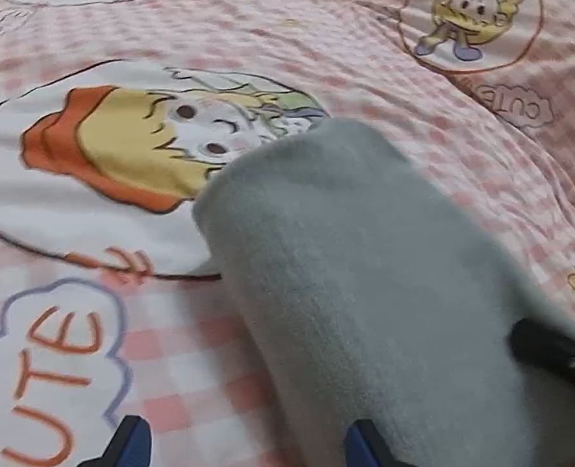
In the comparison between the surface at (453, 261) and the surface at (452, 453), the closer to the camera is the surface at (452, 453).
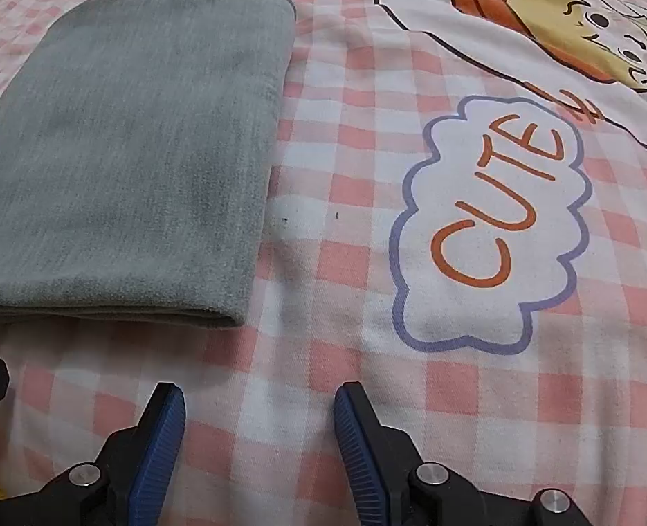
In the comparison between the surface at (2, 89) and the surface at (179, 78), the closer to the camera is the surface at (179, 78).
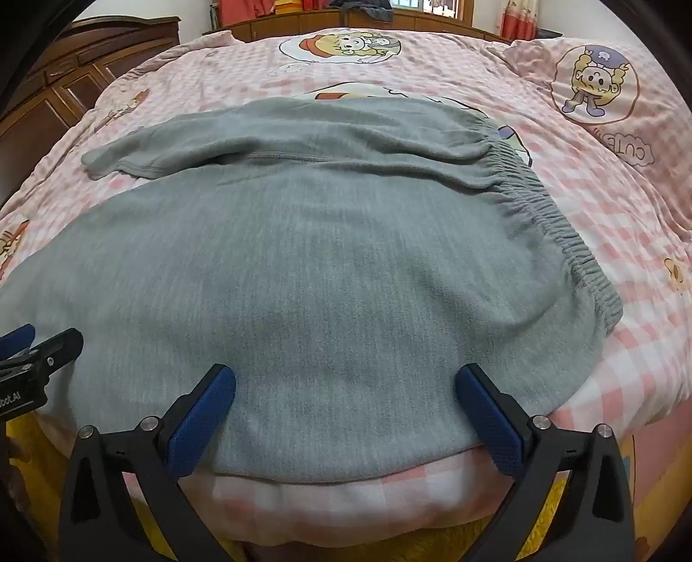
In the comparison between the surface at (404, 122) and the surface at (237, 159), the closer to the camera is the surface at (237, 159).
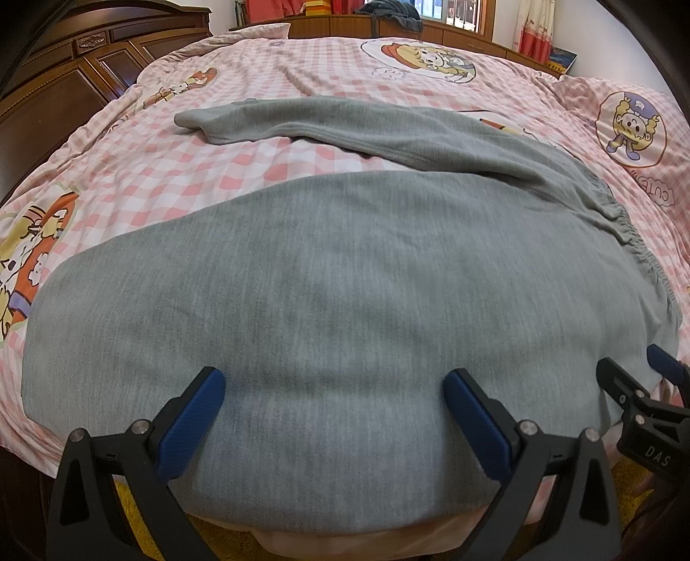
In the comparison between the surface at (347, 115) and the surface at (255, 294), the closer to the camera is the surface at (255, 294).
